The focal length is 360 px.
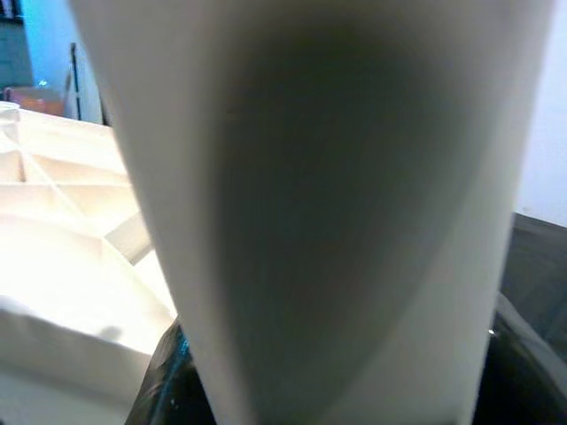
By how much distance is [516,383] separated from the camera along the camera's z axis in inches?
2.35

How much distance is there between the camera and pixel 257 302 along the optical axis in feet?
0.166

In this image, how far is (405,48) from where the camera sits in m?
0.039

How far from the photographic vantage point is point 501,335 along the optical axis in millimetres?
62

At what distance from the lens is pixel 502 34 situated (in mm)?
43

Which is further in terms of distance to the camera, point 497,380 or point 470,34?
point 497,380

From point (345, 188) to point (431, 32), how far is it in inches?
0.77

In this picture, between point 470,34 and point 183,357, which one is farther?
point 183,357

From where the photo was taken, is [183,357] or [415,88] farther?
[183,357]

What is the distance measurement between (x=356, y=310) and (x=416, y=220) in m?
0.015

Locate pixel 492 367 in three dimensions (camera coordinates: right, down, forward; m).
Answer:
(0.036, 0.028, 0.062)

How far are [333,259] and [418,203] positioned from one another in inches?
0.51

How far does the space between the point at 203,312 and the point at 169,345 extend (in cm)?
1.7

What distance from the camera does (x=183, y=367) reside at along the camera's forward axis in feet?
0.205

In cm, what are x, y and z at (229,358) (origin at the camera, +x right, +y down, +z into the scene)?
(-0.9, 2.4, 5.6)

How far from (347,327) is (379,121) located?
0.029m

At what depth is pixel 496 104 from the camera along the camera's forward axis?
45 millimetres

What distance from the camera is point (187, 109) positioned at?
4.2 cm

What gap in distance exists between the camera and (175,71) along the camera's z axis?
42 mm

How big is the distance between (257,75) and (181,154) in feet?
0.045

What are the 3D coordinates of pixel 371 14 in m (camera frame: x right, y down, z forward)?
(0.009, -0.020, 0.037)
